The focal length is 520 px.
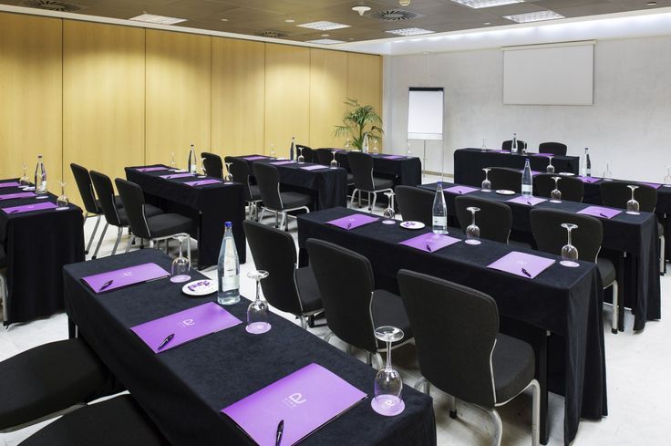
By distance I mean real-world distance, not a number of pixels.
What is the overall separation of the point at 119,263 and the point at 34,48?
6425mm

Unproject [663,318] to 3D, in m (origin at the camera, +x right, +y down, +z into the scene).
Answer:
(2.57, 0.75, 4.05)

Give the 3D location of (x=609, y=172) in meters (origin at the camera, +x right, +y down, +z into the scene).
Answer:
(4.87, -0.89, 9.20)

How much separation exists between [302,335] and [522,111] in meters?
9.67

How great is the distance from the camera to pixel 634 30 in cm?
864

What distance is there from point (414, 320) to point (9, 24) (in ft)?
25.1

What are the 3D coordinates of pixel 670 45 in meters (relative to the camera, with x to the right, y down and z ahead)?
(5.42, -2.87, 8.36)

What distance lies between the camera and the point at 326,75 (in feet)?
37.4

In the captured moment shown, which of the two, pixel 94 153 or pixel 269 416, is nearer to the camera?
pixel 269 416

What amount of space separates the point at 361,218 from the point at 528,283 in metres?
1.44

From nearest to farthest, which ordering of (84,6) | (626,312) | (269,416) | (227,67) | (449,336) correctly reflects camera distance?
(269,416)
(449,336)
(626,312)
(84,6)
(227,67)

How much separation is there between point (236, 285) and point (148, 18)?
7.11 m

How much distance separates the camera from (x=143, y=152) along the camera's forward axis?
8.77 m

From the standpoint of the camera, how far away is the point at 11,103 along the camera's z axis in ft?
24.1

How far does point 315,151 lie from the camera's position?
880 cm

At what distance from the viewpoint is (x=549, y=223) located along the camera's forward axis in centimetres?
353

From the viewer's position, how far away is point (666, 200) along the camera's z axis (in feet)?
16.3

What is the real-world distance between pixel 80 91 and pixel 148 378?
7490 millimetres

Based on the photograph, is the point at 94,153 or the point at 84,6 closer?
the point at 84,6

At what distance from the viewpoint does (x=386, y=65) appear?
1268cm

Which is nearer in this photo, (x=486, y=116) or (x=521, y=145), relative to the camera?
(x=521, y=145)

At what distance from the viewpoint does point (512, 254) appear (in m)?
2.83

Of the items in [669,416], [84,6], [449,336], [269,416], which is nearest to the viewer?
[269,416]
